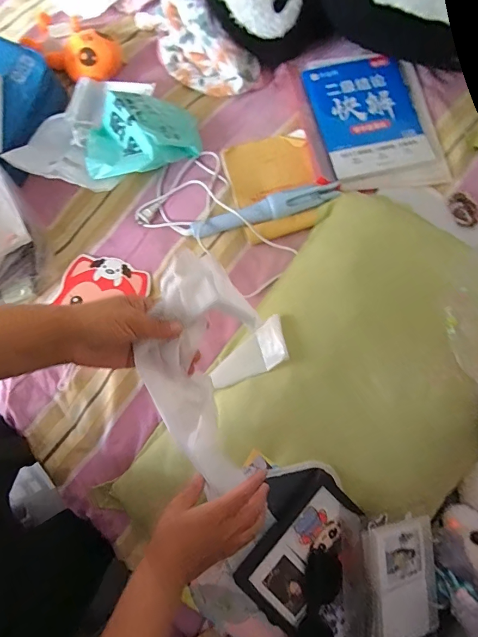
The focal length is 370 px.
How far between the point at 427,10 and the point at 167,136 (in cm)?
54.5

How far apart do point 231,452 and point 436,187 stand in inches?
25.25

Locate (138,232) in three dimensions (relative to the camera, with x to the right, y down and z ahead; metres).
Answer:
(-0.189, -0.161, 0.698)

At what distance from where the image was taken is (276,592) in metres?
0.470

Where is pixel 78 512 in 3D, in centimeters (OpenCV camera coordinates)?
(-26.1, 31.5, 60.4)

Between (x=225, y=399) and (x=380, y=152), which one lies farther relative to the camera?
(x=380, y=152)

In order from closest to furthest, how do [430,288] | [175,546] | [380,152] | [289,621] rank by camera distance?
1. [175,546]
2. [289,621]
3. [430,288]
4. [380,152]

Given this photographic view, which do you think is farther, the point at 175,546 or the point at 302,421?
the point at 302,421

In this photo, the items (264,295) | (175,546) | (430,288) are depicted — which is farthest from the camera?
(264,295)

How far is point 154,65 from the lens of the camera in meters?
0.768

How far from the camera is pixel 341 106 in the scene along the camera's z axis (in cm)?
76.7

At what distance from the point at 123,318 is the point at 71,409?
0.359m

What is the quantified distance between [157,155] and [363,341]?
466mm

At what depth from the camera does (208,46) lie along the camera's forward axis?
0.723m

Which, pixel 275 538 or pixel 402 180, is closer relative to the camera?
pixel 275 538

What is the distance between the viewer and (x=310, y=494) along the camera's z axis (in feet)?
1.621

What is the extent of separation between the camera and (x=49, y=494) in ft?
3.795

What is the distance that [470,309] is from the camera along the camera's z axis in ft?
1.771

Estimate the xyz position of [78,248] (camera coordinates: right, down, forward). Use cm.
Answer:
(-30.1, -13.1, 69.6)

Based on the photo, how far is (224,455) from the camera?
0.518 meters

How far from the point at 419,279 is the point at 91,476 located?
1.957 ft

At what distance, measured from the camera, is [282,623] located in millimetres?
460

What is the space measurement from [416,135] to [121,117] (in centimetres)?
58.1
